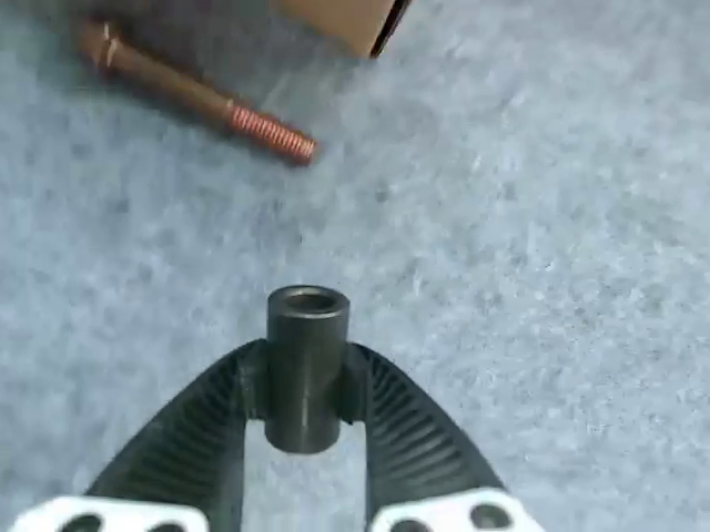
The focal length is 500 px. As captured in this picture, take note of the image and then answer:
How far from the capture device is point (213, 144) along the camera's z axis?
157mm

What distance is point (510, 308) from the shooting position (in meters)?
0.173

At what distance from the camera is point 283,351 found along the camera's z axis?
11.1 cm

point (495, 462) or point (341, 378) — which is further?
point (495, 462)

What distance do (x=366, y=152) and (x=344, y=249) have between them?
33 millimetres

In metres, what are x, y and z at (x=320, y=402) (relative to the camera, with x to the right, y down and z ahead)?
(-0.006, 0.033, 0.114)

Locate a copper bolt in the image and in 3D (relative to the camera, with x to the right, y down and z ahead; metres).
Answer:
(193, 101), at (-0.045, -0.046, 0.149)

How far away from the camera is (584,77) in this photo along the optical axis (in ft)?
0.578

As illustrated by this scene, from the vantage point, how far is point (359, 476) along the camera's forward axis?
0.165 metres

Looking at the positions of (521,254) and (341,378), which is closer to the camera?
(341,378)

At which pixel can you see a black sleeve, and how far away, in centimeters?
(305, 359), 11.0 centimeters

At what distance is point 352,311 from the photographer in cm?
16.4

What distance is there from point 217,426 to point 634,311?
0.153 meters

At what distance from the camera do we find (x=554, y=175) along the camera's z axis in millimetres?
175

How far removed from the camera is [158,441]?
0.291ft

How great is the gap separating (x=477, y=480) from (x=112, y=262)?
12.0 cm

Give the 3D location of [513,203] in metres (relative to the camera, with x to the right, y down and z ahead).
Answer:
(0.056, -0.019, 0.173)

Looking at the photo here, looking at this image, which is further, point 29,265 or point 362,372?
point 29,265

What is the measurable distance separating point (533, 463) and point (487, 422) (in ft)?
0.073
